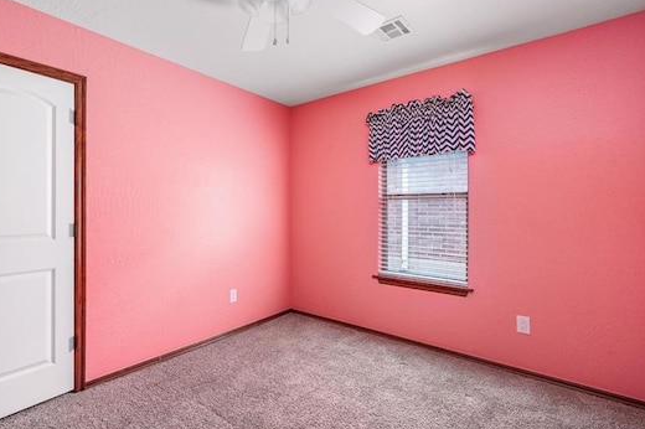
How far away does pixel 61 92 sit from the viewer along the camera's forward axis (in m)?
2.19

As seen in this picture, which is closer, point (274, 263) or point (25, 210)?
point (25, 210)

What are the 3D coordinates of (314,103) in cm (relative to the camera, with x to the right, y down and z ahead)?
(-10, -125, 395)

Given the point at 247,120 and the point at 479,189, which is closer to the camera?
the point at 479,189

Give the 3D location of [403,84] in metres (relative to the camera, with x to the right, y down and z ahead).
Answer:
(0.74, -1.20, 3.30)

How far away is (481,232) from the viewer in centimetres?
291

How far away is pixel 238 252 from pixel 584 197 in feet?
9.43

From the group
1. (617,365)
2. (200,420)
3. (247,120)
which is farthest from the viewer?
(247,120)

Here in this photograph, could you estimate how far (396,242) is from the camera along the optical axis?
344cm

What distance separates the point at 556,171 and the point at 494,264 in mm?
804

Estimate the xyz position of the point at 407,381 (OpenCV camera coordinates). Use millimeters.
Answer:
(600, 1197, 2565)

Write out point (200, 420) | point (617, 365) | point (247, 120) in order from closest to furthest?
point (200, 420)
point (617, 365)
point (247, 120)

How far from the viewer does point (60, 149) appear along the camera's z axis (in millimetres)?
2192

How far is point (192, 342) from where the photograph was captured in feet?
10.1

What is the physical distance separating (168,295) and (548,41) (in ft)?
11.5

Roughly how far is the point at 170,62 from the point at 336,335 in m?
2.89

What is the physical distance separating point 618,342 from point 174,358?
125 inches

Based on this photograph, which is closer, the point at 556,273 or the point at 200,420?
the point at 200,420

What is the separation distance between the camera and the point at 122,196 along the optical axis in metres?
2.55

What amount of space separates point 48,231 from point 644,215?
3770 mm

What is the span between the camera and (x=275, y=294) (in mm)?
3998

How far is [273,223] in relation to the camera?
3.97 metres

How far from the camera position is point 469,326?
2.96m
